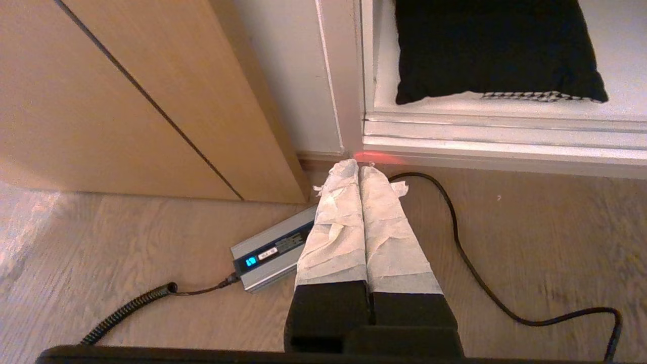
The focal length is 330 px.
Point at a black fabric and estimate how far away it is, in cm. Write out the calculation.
Pixel: (506, 48)
Edge pixels: (400, 52), (593, 52)
Size in pixels = 593 - 400 = 193 px
True size ≈ 40.4 cm
Distance from the camera = focal length × true size / size in pixels = 330 × 40.4 / 193 = 69.1 cm
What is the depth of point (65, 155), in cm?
67.0
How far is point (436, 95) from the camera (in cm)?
71.6
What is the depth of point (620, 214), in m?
0.699
